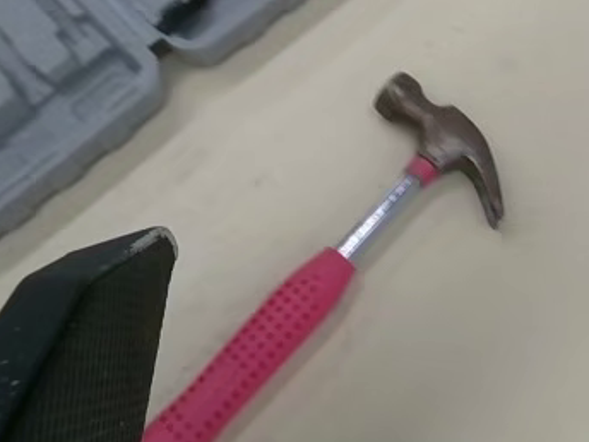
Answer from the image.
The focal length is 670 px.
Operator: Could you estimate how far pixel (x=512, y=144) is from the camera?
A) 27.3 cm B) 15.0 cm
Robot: A
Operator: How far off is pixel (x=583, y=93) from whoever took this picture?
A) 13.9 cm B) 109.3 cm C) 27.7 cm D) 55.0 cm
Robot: C
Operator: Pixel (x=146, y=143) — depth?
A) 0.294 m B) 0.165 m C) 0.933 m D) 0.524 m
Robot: A
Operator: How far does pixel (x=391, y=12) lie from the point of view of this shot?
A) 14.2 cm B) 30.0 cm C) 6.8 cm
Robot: B
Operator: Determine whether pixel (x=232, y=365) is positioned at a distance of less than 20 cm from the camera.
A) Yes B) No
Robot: B
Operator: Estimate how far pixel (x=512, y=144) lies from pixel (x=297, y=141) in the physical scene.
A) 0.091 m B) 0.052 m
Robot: A
